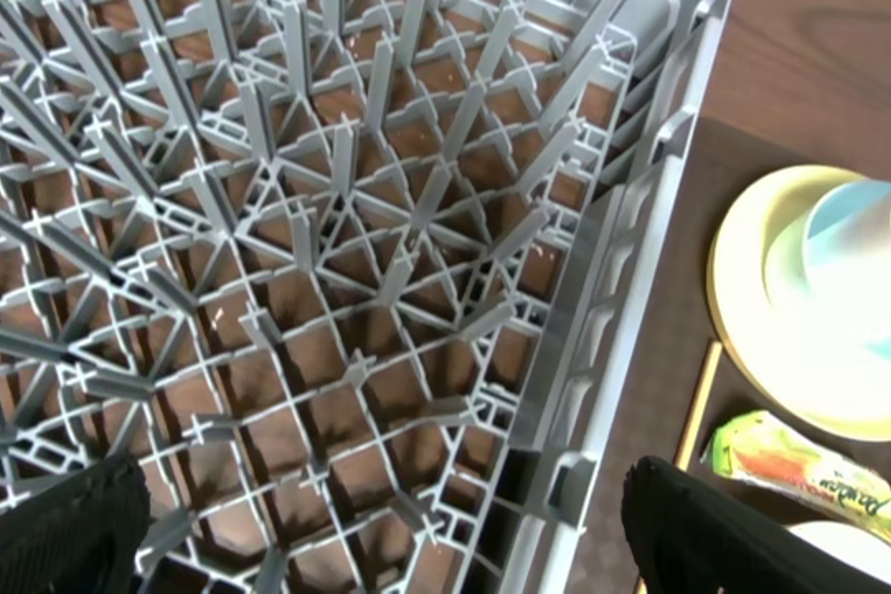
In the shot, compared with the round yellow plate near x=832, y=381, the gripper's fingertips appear lower.
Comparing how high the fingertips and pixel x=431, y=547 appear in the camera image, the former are higher.
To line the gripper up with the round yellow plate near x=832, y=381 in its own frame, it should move 0.30m right and 0.13m down.
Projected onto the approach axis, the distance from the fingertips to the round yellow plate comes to 0.22m.
